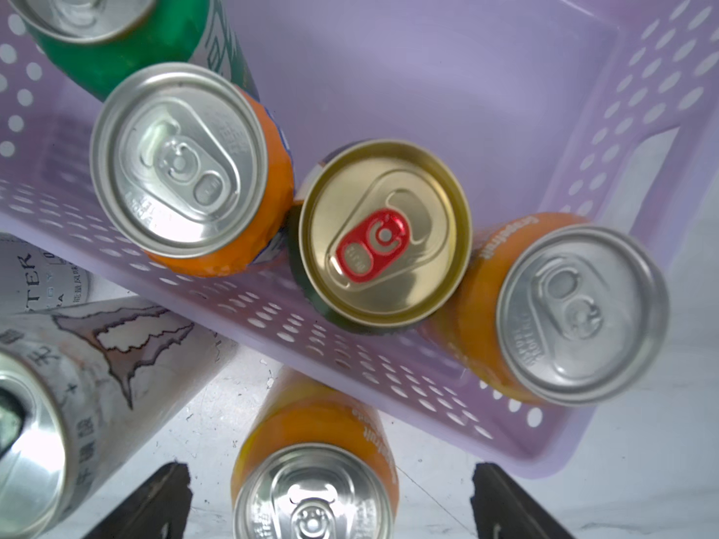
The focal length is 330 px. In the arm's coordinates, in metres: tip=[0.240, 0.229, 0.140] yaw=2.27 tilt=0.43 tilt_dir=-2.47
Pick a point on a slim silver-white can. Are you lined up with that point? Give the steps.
Slim silver-white can: pixel (19, 404)
Going straight down, the gripper lands at: (332, 452)
Error right in the picture ~ -0.075 m
Error up in the picture ~ 0.026 m
Picture right, in the arm's axes = (cos(yaw), sin(yaw)) = (cos(2.27), sin(2.27)) = (-0.644, 0.765)
Picture up, in the arm's axes = (-sin(yaw), cos(yaw)) = (-0.765, -0.644)
Move = error right * picture right + error up * picture up = -0.075 * (-0.644, 0.765) + 0.026 * (-0.765, -0.644) = (0.028, -0.074) m
Target = tip + move = (0.240, 0.229) + (0.028, -0.074) = (0.268, 0.155) m
Length of the move = sqrt(0.028**2 + (-0.074)**2) = 0.079 m
Lined up (within 0.02 m)? 0.079 >= 0.02, so no
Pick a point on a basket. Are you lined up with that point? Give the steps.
Basket: pixel (531, 88)
Going straight down, the gripper lands at: (332, 452)
Error right in the picture ~ 0.124 m
Error up in the picture ~ 0.166 m
Picture right, in the arm's axes = (cos(yaw), sin(yaw)) = (cos(2.27), sin(2.27)) = (-0.644, 0.765)
Picture up, in the arm's axes = (-sin(yaw), cos(yaw)) = (-0.765, -0.644)
Move = error right * picture right + error up * picture up = 0.124 * (-0.644, 0.765) + 0.166 * (-0.765, -0.644) = (-0.207, -0.012) m
Target = tip + move = (0.240, 0.229) + (-0.207, -0.012) = (0.033, 0.217) m
Length of the move = sqrt((-0.207)**2 + (-0.012)**2) = 0.207 m
Lined up (within 0.02 m)? 0.207 >= 0.02, so no
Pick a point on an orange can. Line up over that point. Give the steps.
Orange can: pixel (189, 151)
Going straight down, the gripper lands at: (332, 452)
Error right in the picture ~ -0.045 m
Error up in the picture ~ 0.090 m
Picture right, in the arm's axes = (cos(yaw), sin(yaw)) = (cos(2.27), sin(2.27)) = (-0.644, 0.765)
Picture up, in the arm's axes = (-sin(yaw), cos(yaw)) = (-0.765, -0.644)
Move = error right * picture right + error up * picture up = -0.045 * (-0.644, 0.765) + 0.090 * (-0.765, -0.644) = (-0.040, -0.092) m
Target = tip + move = (0.240, 0.229) + (-0.040, -0.092) = (0.200, 0.137) m
Length of the move = sqrt((-0.040)**2 + (-0.092)**2) = 0.100 m
Lined up to begin with (within 0.02 m)? 0.100 >= 0.02, so no
